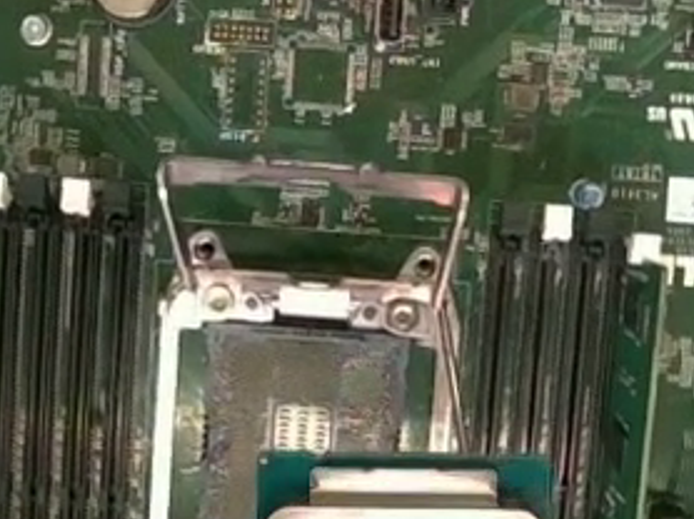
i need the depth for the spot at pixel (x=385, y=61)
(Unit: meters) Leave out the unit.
0.25

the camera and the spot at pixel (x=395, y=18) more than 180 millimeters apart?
Yes

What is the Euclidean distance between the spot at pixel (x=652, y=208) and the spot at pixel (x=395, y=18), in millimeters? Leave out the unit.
82

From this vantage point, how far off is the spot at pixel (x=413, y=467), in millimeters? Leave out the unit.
160

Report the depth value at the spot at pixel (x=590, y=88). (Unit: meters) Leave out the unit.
0.25

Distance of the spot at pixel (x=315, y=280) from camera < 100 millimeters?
No

